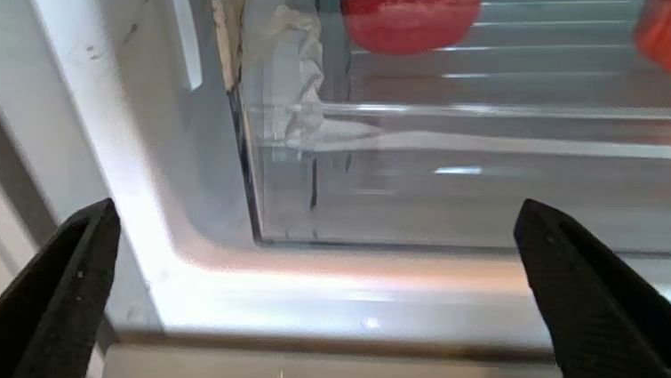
the fridge drawer seen at [501, 180] z distance from camera - 11.5 inches.
closer: the spot at [251, 212] or the spot at [83, 60] - The spot at [83, 60].
the spot at [544, 130] camera depth - 11.2 inches.
spatial distance the fridge drawer seen at [501, 180] to the spot at [544, 130] - 1.2 inches.
depth reading for the spot at [118, 357] - 10.9 inches.
